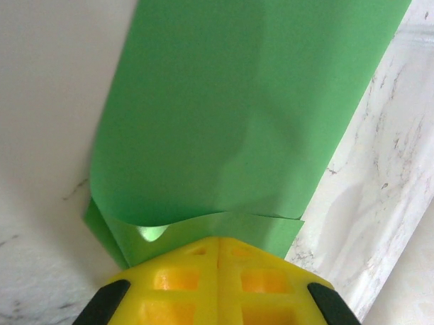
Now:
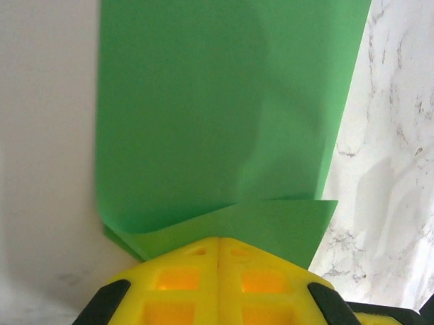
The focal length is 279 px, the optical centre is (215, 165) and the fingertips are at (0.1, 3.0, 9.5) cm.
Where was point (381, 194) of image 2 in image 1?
[347, 219]
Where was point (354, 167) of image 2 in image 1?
[333, 185]
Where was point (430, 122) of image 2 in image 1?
[399, 160]
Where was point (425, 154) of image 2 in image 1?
[388, 189]
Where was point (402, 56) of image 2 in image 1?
[396, 87]
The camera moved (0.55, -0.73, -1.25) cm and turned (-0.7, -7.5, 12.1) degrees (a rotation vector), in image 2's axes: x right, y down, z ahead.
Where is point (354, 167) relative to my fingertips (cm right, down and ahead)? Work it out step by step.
Same point in image 1: (333, 185)
Lens distortion: small
With the camera's turn undone = (333, 185) rotated by (0.7, 7.5, -12.1) degrees = (380, 152)
Parallax in x = 380 − 354 = 26 px
Pixels from centre = 380 − 215 = 165 px
Depth = (focal length × move right − pixels from centre × move ahead) ÷ parallax = (279 × 0.55 − 165 × (-1.25)) ÷ 26 = (153.45 − (-206.25)) ÷ 26 = 359.7 ÷ 26 = 13.8 cm
Right of the camera = (x − centre x) × depth ÷ focal length = (354 − 215) × 13.8 ÷ 279 = 6.9 cm
Down from the camera = (y − centre y) × depth ÷ focal length = (167 − 165) × 13.8 ÷ 279 = 0.1 cm
From the fingertips = (right, down, depth) − fingertips = (6.9, 0.1, 13.8) − (0.1, 3.0, 9.5) = (6.8, -2.9, 4.3) cm
Between the fingers? no
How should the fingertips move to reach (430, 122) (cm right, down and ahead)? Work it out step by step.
Same point in image 1: (399, 160)
Lens distortion: small
With the camera's turn undone = (399, 160) rotated by (0.7, 7.5, -12.1) degrees = (450, 109)
Parallax in x = 450 − 430 = 20 px
Pixels from centre = 450 − 215 = 235 px
Depth = (focal length × move right − pixels from centre × move ahead) ÷ parallax = (279 × 0.55 − 235 × (-1.25)) ÷ 20 = (153.45 − (-293.75)) ÷ 20 = 447.2 ÷ 20 = 22.4 cm
Right of the camera ≈ 17.5 cm
Down from the camera ≈ -3.6 cm
From the fingertips = (right, down, depth) − fingertips = (17.5, -3.6, 22.4) − (0.1, 3.0, 9.5) = (17.4, -6.6, 12.9) cm
Between the fingers? no
